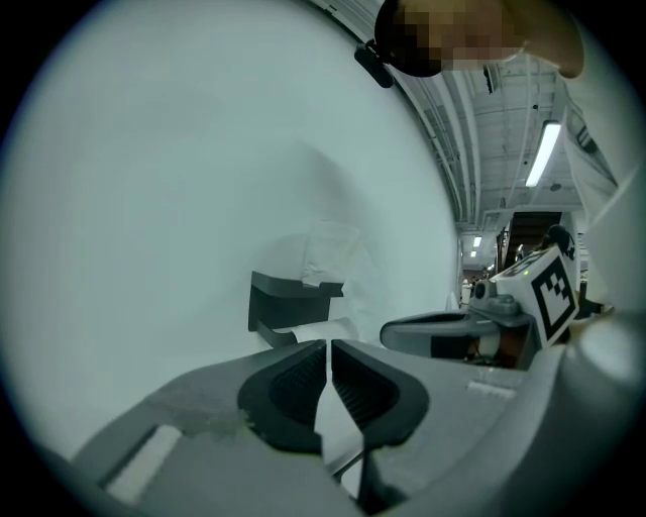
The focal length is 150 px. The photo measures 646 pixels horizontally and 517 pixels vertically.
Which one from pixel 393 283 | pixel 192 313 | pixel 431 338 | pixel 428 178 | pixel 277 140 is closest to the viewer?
pixel 431 338

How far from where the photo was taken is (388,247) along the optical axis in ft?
1.645

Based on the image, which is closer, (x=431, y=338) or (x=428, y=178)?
(x=431, y=338)

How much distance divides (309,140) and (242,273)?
11.97 inches

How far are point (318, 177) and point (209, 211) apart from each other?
22.1 centimetres

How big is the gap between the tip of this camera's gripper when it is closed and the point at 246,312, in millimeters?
168

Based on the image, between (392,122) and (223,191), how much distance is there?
0.914 m

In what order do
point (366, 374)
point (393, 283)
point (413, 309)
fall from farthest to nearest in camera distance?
point (413, 309) → point (393, 283) → point (366, 374)

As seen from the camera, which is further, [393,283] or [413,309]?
[413,309]

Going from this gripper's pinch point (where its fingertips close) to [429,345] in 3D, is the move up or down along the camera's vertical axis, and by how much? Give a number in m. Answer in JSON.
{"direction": "down", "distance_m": 0.022}

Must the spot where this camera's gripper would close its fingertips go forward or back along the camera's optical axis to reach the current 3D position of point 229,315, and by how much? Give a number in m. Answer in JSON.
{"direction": "forward", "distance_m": 0.089}

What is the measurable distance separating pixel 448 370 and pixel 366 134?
2.058 feet

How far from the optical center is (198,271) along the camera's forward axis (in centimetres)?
17.3

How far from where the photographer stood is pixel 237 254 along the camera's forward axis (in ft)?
0.684

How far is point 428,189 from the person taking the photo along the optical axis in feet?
3.259

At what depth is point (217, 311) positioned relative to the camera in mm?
188

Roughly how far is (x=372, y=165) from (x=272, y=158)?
35.8cm

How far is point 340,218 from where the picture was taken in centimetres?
34.6

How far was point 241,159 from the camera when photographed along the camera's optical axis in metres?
0.203

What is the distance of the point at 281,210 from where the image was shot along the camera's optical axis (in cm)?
25.2

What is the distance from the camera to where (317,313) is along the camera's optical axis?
0.302m

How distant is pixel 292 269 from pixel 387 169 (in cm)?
53.4

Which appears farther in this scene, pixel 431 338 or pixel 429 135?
pixel 429 135

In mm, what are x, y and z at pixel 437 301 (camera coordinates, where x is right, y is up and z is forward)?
(1112, -413, 1261)

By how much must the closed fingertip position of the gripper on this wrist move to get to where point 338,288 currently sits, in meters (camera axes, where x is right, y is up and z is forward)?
(0.013, 0.013, 0.099)

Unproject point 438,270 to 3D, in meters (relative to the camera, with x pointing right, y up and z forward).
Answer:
(1.045, -0.100, 1.196)

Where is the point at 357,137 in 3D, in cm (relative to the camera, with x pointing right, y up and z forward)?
(10.8, 38.2, 40.0)
